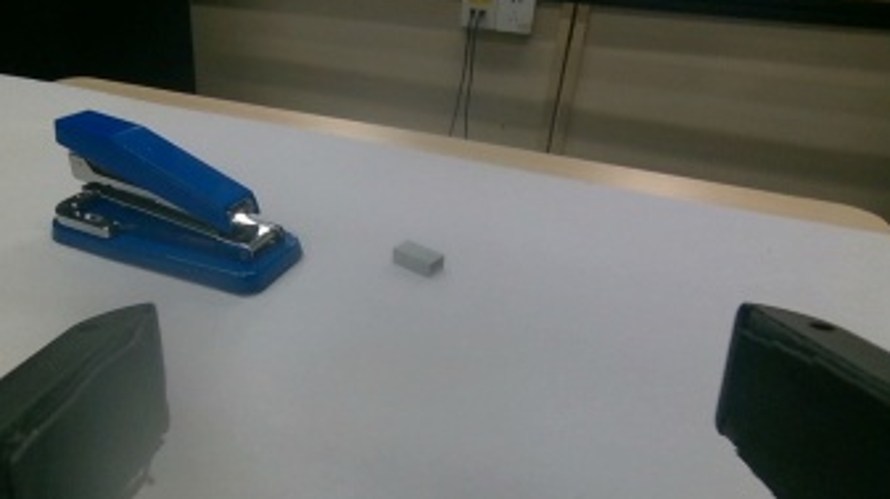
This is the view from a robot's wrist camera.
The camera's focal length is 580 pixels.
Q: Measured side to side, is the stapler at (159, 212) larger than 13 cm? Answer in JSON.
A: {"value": false}
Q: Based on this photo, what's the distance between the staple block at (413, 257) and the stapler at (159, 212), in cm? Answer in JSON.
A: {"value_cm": 12.8}
